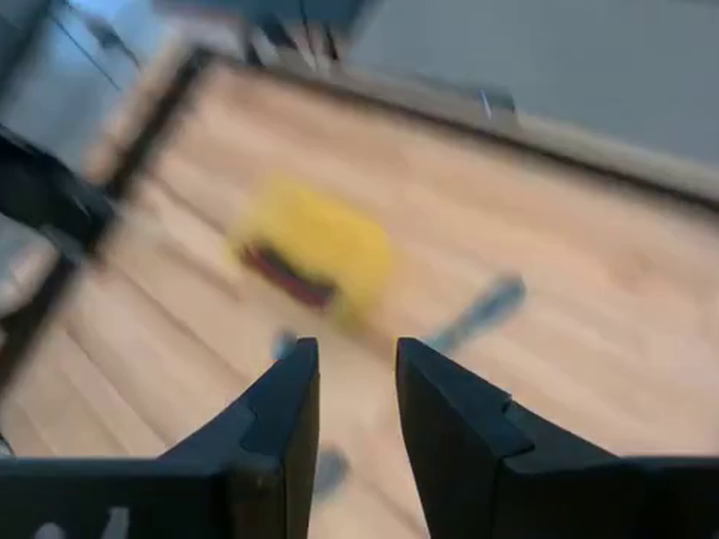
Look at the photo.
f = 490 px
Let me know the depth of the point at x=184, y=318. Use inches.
~26.4 in
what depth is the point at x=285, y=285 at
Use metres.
~0.614 m
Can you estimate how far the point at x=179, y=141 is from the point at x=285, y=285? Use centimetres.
~36.6 cm
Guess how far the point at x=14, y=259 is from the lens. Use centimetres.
~86.7 cm
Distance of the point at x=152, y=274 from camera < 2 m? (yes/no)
Yes
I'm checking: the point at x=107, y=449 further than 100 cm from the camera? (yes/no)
No
